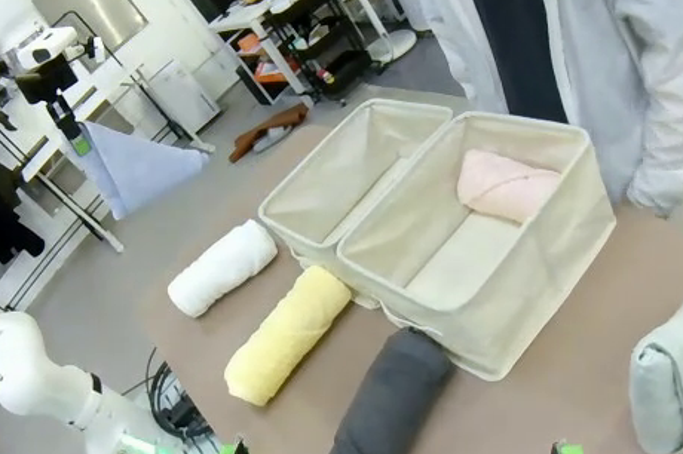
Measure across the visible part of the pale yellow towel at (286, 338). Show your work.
Physical size ~ 7.5 cm
Edges: (264, 320), (305, 354)
Size in pixels = sqrt((305 - 264)**2 + (354 - 320)**2) = 53 px
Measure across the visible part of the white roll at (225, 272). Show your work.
Physical size ~ 8.6 cm
Edges: (206, 249), (236, 286)
Size in pixels = sqrt((236 - 206)**2 + (286 - 249)**2) = 48 px
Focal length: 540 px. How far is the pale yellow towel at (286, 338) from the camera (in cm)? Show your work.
Depth = focal length * physical size / size in pixels = 540 * 7.5 / 53 = 76.4 cm
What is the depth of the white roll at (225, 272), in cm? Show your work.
Depth = focal length * physical size / size in pixels = 540 * 8.6 / 48 = 96.8 cm
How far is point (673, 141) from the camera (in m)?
0.646
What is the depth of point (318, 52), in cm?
300.9
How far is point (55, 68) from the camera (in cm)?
64.9
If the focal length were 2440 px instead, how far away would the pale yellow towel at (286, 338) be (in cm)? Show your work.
Depth = focal length * physical size / size in pixels = 2440 * 7.5 / 53 = 345.3 cm
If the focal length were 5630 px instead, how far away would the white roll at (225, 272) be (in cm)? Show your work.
Depth = focal length * physical size / size in pixels = 5630 * 8.6 / 48 = 1008.7 cm
